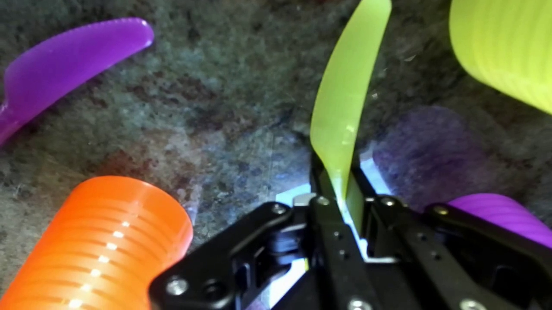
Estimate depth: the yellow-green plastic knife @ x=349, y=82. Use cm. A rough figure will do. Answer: about 14 centimetres
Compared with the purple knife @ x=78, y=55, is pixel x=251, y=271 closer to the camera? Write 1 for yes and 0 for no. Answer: 1
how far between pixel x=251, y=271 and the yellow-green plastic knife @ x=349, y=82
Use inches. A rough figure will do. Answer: about 4 inches
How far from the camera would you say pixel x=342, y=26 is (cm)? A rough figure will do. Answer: about 13 centimetres
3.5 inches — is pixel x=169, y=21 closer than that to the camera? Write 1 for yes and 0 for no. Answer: 0
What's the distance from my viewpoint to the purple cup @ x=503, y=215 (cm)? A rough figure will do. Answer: about 15 centimetres
